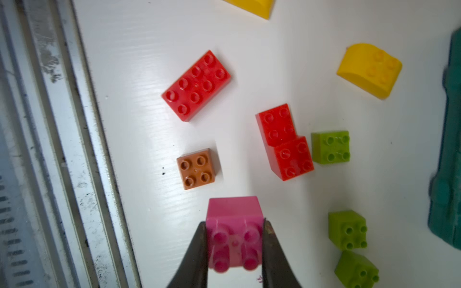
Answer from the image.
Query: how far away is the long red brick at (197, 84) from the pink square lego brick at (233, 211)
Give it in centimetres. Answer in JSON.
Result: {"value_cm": 11.6}
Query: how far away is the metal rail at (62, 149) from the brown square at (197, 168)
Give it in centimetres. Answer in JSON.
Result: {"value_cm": 14.1}
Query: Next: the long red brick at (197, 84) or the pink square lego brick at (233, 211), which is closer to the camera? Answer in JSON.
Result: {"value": "pink square lego brick"}
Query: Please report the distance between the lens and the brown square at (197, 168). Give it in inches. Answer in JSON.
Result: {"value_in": 6.3}
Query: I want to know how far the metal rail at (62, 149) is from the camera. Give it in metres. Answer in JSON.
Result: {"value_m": 0.166}
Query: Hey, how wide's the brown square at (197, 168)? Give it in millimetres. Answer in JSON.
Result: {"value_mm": 33}
